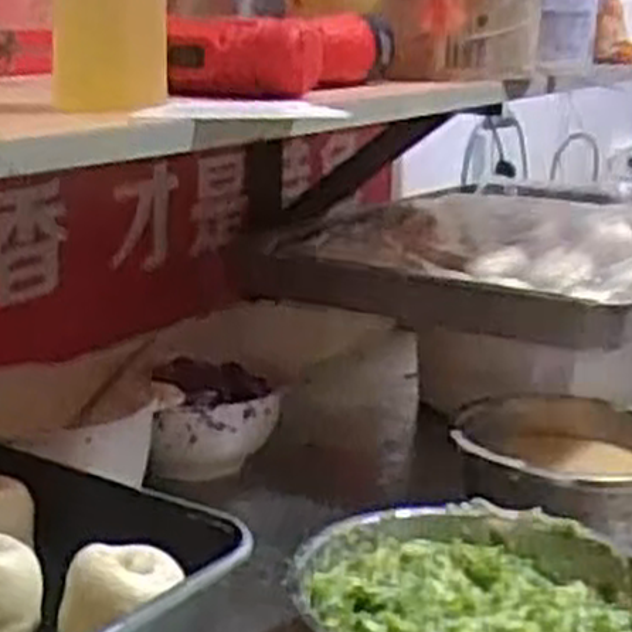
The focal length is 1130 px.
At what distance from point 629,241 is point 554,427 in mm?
281

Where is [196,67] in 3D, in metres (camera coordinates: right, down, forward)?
(-0.080, -0.166, 0.755)

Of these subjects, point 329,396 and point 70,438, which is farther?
point 329,396

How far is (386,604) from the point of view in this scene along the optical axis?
2.282ft

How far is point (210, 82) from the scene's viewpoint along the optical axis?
75.7 cm

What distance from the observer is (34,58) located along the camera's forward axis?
35.70 inches

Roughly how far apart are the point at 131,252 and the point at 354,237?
0.967 ft

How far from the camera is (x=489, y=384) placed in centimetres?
112.6

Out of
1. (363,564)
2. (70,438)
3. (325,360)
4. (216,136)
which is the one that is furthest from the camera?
(325,360)

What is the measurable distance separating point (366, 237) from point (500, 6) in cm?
45.9

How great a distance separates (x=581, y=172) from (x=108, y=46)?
64.86 inches

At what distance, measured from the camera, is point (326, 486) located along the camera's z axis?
1.05m

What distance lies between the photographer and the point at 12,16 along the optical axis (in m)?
1.01

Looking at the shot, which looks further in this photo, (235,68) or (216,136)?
(235,68)

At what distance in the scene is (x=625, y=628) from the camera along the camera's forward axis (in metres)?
0.71

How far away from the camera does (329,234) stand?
4.215 feet

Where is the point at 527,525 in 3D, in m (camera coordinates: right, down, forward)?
(0.148, 0.148, 0.812)

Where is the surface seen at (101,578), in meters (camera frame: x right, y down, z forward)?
(-0.105, 0.129, 0.545)

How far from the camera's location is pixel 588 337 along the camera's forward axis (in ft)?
3.02

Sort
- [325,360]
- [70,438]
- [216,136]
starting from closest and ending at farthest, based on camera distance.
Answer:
[216,136]
[70,438]
[325,360]

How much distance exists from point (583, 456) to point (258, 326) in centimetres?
39.0

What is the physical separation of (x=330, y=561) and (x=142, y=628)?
263 mm
